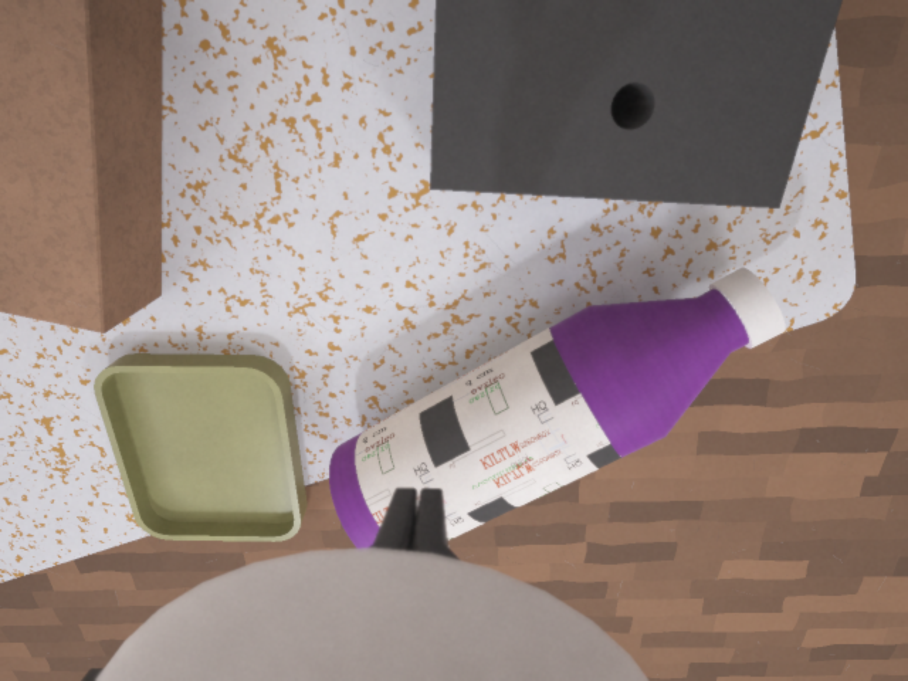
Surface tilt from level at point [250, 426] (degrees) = 0
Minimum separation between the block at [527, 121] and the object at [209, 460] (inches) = 5
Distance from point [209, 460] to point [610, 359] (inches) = 8
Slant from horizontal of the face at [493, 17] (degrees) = 0
